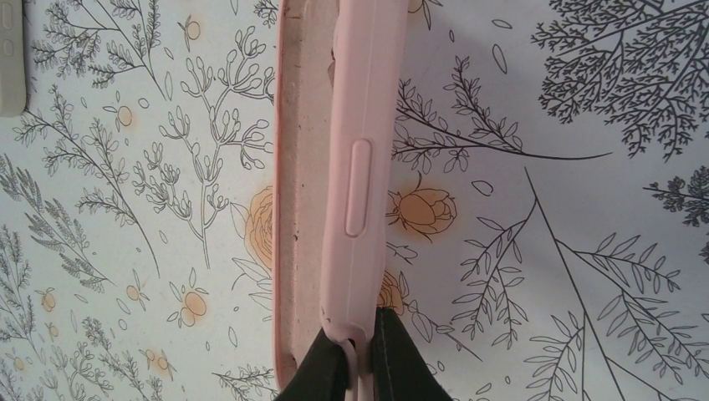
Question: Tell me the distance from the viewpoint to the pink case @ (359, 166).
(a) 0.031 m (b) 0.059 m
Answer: (b)

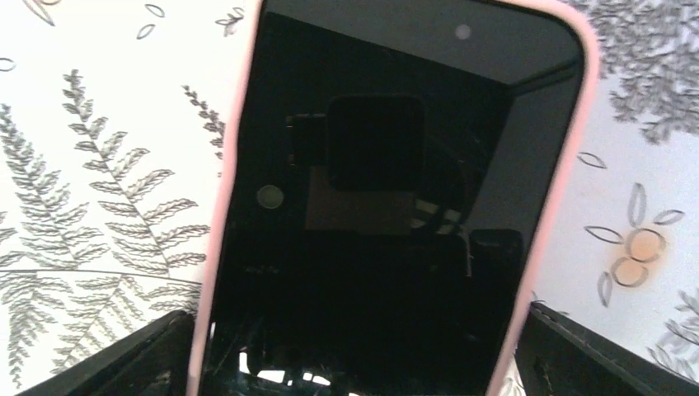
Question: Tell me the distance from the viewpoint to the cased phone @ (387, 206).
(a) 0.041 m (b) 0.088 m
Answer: (b)

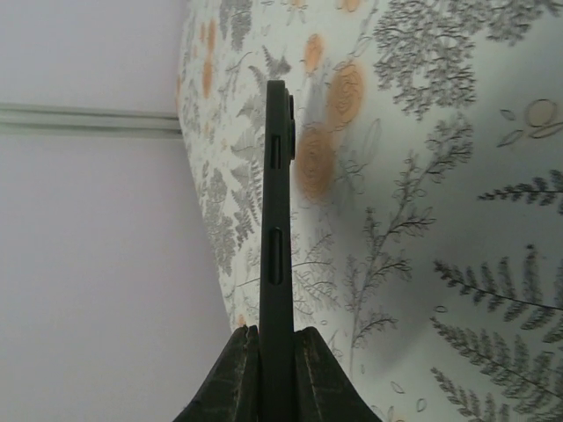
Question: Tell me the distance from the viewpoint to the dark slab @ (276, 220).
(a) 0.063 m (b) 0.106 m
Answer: (b)

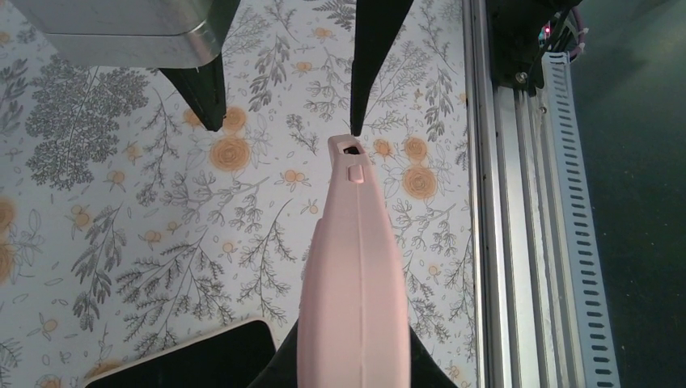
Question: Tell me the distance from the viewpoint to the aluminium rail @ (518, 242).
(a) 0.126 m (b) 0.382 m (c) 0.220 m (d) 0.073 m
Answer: (b)

